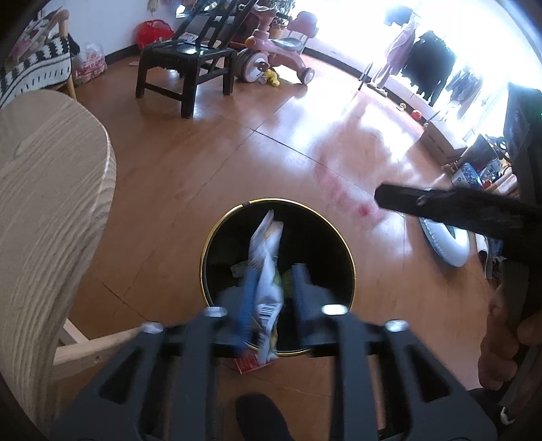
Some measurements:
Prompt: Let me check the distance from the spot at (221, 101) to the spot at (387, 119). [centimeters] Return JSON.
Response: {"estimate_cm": 154.4}

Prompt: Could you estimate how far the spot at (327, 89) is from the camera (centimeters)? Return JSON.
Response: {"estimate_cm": 146.7}

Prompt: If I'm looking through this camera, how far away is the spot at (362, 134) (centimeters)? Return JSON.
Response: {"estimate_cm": 116.6}

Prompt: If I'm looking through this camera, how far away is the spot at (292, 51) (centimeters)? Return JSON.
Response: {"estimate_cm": 108.0}

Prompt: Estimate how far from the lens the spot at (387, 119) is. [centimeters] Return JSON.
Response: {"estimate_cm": 157.8}

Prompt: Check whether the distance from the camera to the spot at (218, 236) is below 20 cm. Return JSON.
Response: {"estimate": false}

